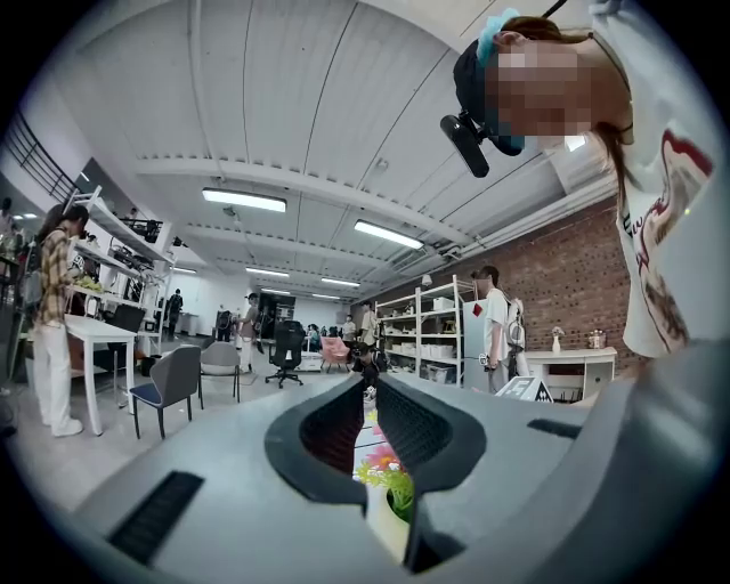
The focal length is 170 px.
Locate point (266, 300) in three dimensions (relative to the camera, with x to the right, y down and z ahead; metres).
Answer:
(-3.112, 0.378, 4.916)

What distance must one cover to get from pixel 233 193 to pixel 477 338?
3945mm

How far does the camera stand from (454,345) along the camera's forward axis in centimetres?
312.7

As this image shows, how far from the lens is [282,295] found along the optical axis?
16.855 feet

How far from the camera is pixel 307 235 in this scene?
3.535 meters

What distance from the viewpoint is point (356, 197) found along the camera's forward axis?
220.5cm

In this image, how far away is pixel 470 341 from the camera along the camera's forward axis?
2.365 meters

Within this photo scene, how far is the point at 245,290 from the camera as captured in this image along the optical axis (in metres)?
4.670

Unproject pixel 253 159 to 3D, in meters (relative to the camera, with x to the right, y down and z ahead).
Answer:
(-1.421, -1.636, 1.636)

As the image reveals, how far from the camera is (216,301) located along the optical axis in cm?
419.7

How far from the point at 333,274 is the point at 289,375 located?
3.459 meters

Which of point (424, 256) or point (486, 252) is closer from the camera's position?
point (486, 252)

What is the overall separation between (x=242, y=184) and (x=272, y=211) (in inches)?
29.15

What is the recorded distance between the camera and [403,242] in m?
2.868

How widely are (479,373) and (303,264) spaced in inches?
195.94

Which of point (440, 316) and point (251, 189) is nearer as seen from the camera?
point (251, 189)

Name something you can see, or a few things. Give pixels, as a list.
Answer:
- small white flower pot (388, 526)
